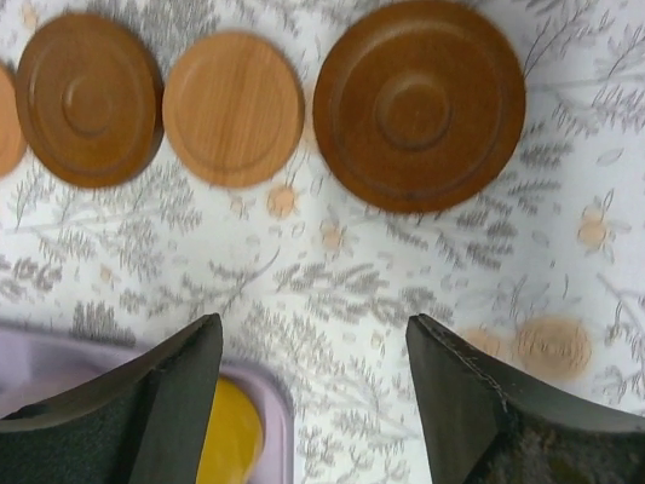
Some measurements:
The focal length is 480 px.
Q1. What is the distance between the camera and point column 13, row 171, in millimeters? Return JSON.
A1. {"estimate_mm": 342}

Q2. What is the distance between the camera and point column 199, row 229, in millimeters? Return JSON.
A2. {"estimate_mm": 308}

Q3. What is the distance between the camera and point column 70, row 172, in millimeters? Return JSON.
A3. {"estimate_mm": 315}

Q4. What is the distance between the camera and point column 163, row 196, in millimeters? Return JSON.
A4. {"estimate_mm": 311}

